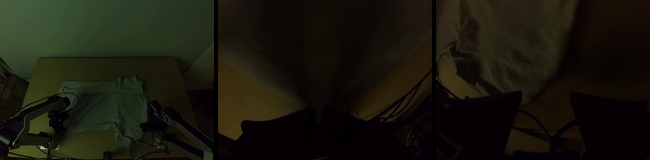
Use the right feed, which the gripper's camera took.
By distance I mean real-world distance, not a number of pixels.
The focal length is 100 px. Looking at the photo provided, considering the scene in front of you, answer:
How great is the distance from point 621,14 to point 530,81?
14.9 cm

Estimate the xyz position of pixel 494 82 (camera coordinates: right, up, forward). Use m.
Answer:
(-0.088, -0.007, 0.170)

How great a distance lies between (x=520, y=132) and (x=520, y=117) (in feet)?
0.24

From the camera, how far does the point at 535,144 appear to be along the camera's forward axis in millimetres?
259

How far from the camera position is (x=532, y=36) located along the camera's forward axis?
11.2 centimetres

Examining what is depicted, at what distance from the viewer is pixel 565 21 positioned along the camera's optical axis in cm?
9.3

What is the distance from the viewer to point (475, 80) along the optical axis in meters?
0.18

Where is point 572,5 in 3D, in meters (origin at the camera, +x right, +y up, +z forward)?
(0.030, 0.076, 0.080)

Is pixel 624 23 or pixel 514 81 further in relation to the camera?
pixel 514 81

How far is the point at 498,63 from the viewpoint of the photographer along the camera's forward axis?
0.14 metres

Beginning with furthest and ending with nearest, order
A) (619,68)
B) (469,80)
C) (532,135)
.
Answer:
1. (532,135)
2. (469,80)
3. (619,68)

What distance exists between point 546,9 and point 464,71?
182mm

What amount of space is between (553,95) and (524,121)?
10.7 cm

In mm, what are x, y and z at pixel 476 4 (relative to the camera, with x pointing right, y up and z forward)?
(-112, 118, 104)

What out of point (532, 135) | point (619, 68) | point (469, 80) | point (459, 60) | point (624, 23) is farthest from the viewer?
point (532, 135)

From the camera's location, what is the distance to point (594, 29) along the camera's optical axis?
9.1 cm

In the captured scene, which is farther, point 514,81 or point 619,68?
point 514,81

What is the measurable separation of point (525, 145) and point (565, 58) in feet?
1.01

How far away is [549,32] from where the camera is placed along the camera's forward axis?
0.10 meters

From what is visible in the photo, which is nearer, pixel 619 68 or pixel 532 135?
pixel 619 68

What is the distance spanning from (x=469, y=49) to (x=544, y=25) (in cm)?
14.1

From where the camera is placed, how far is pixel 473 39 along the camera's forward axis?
0.13 metres

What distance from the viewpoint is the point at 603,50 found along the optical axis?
101 millimetres
